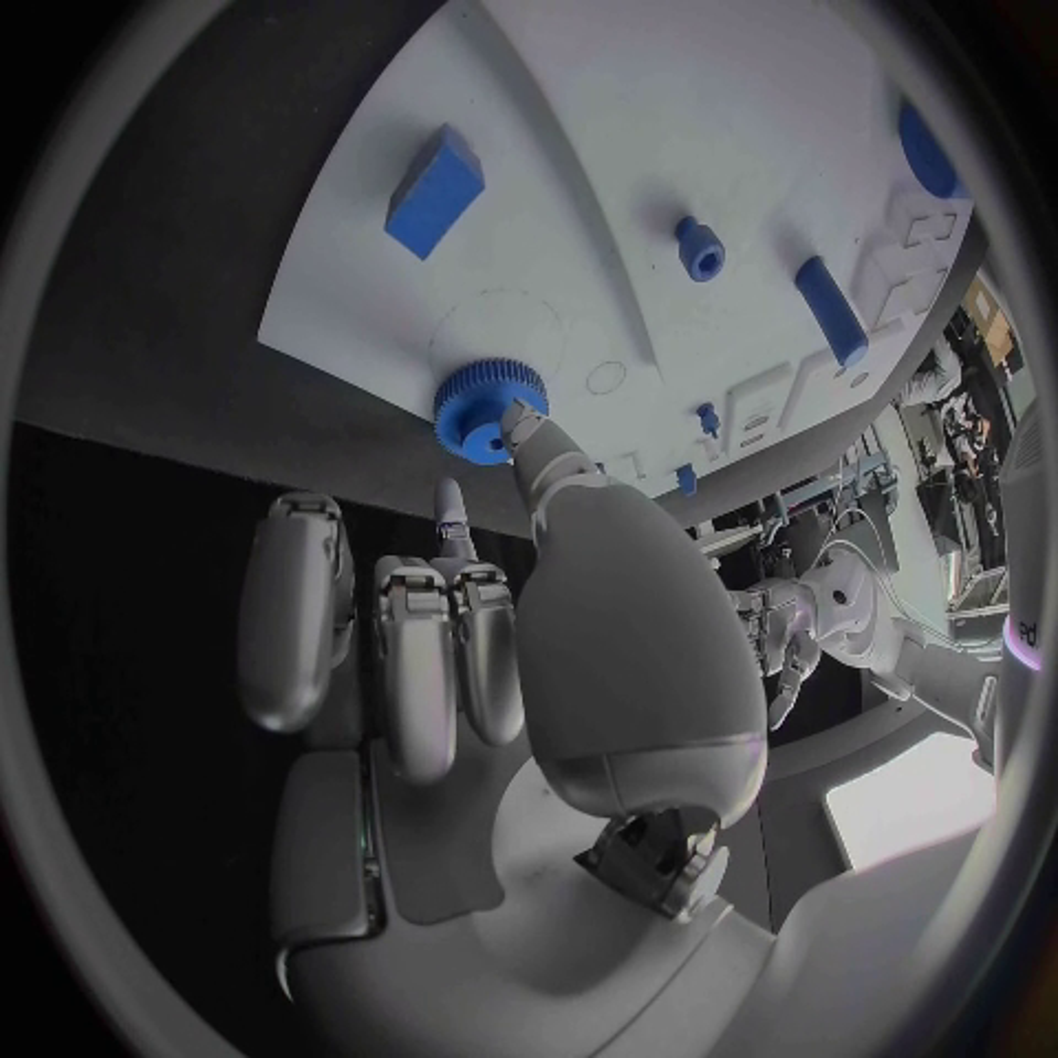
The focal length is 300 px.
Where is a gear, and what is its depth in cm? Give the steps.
Pixel: (488, 406)
Edge pixels: (449, 451), (524, 364)
Span in pixels = √((524 - 449)² + (451 - 364)²) = 115 px
Real span ≈ 5.1 cm
Distance from the camera = focal length · real span / span in pixels = 300 · 5.1 / 115 = 13.3 cm
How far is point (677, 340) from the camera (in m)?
0.11
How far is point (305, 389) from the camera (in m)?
0.11
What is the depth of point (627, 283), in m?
0.10
